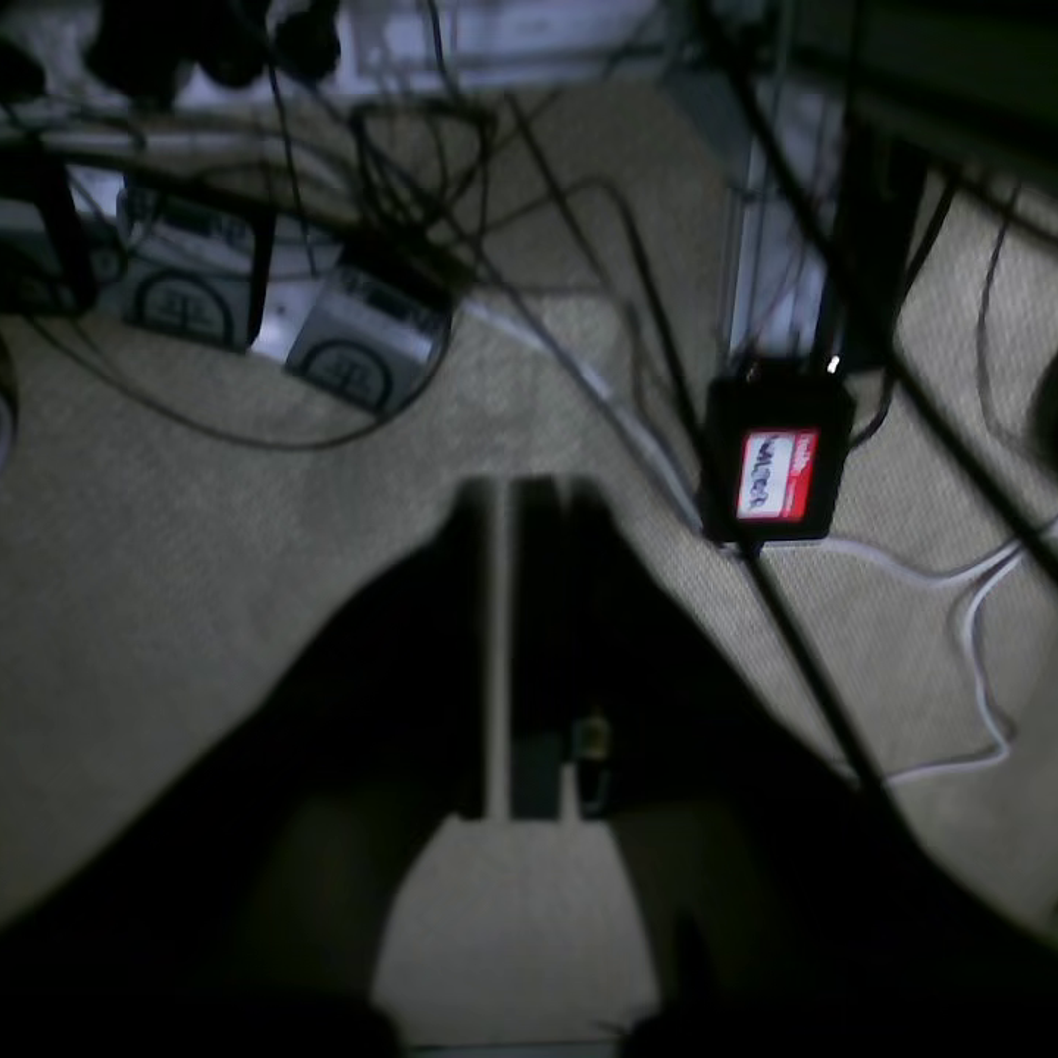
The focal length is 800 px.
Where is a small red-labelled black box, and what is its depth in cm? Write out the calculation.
Pixel: (781, 416)
Edge pixels: (710, 455), (844, 463)
Size in the image = sqrt((844 - 710)^2 + (463 - 455)^2) = 134 px
Physical size: about 9.9 cm
Distance = focal length * physical size / size in the image = 800 * 9.9 / 134 = 59.1 cm
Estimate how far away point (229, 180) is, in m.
0.555
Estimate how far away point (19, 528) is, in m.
0.742
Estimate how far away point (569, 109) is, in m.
0.528
